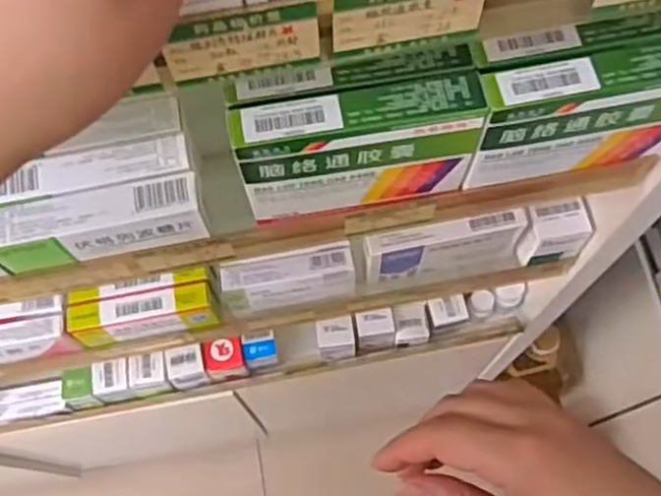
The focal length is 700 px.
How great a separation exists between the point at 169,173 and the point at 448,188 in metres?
0.170

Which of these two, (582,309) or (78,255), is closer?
(78,255)

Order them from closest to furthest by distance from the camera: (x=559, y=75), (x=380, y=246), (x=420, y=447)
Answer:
(x=420, y=447)
(x=559, y=75)
(x=380, y=246)

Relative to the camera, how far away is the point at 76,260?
431 mm

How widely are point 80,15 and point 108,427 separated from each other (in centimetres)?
127.6

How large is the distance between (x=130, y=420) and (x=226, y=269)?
892 millimetres

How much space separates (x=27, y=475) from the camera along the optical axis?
1264 millimetres

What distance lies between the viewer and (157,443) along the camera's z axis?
1375mm

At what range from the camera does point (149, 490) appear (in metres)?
1.378

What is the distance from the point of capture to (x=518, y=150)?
40.2cm

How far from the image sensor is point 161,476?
4.556ft

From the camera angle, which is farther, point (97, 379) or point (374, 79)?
point (97, 379)

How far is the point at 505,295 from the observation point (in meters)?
0.787

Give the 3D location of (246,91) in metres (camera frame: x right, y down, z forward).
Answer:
(-0.044, -0.081, 0.363)

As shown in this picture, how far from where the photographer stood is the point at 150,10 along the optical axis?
188 millimetres

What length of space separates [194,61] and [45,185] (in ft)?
0.586

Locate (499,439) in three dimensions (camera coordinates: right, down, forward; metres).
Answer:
(0.070, 0.079, 0.290)

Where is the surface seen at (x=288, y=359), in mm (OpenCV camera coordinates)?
(-47, 127, 795)

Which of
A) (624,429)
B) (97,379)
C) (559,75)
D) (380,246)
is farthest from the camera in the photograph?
(624,429)

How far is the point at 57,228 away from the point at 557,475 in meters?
0.288

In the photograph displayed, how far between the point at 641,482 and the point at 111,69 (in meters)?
0.254

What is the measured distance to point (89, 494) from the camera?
1.322 m

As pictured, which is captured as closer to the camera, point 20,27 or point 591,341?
point 20,27
